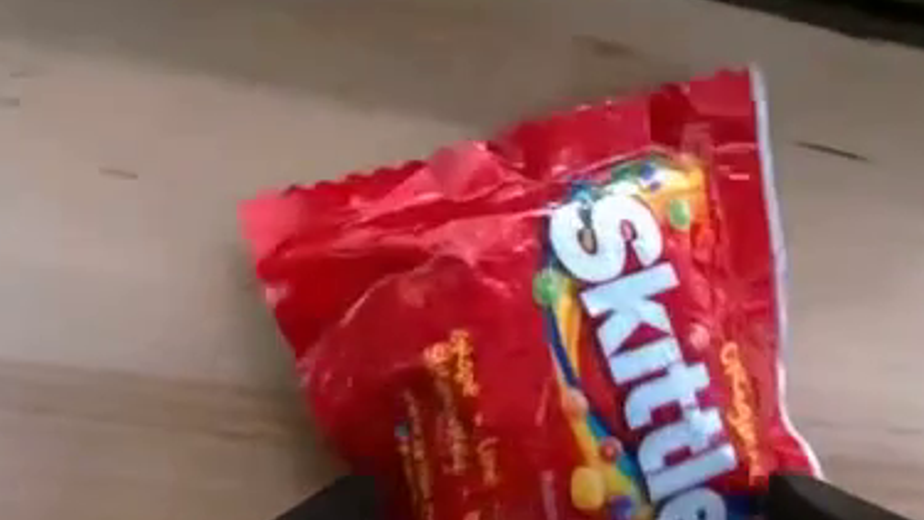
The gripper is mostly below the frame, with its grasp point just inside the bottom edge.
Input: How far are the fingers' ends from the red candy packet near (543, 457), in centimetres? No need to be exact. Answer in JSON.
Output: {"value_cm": 1}
